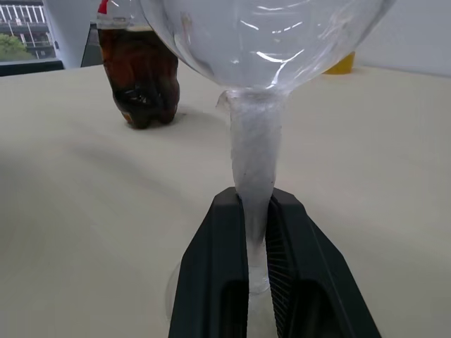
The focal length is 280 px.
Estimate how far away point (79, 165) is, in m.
0.245
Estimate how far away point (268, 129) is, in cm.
7.6
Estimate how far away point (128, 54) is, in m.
0.250
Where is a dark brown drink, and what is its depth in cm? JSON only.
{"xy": [141, 77], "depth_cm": 26.7}
